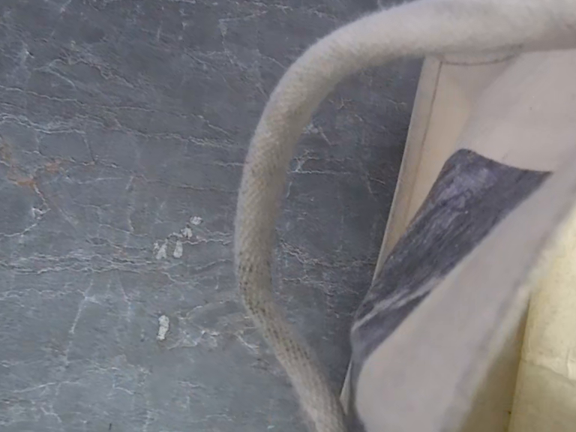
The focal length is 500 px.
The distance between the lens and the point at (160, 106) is 37.4 centimeters.
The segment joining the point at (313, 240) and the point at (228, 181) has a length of 7.1 centimeters.
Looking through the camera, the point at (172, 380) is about 34.1 centimeters away.
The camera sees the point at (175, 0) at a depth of 38.9 centimeters.
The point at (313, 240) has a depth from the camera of 36.5 centimeters.
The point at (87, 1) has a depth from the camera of 38.4 centimeters.
